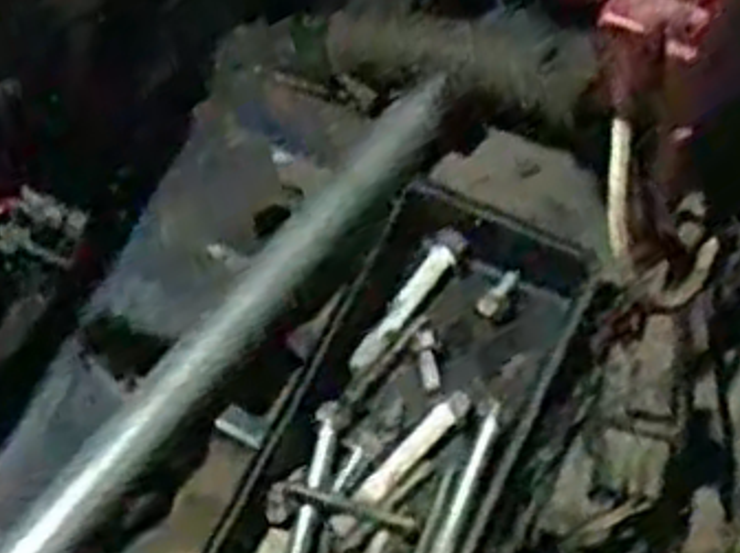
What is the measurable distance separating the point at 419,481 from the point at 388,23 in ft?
0.694

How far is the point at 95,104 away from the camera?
24.18 inches

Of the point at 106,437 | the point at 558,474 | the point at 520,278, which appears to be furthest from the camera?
the point at 520,278

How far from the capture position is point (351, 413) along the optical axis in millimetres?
591

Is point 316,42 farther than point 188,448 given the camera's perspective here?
Yes

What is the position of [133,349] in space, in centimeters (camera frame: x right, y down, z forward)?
(-9.8, 3.0, 60.2)

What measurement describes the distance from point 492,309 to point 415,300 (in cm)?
3.3

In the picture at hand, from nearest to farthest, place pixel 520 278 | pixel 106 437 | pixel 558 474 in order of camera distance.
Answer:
pixel 558 474 < pixel 106 437 < pixel 520 278

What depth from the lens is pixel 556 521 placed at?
1.632 feet

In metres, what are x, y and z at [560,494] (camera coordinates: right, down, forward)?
(0.064, 0.073, 0.499)

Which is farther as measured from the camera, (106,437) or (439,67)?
(439,67)

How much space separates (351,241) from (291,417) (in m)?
0.080

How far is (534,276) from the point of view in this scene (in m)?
0.629

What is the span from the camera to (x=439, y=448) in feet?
1.926

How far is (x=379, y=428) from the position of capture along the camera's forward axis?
23.14 inches

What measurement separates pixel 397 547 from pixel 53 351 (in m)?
0.163

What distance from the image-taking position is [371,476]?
578mm

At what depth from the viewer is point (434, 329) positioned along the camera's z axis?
613 millimetres

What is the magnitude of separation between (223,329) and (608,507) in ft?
0.576

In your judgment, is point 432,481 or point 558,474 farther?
point 432,481

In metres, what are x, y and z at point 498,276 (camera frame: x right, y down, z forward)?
(0.054, 0.000, 0.626)

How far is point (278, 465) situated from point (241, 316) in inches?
2.46

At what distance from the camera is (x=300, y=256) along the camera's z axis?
599 millimetres
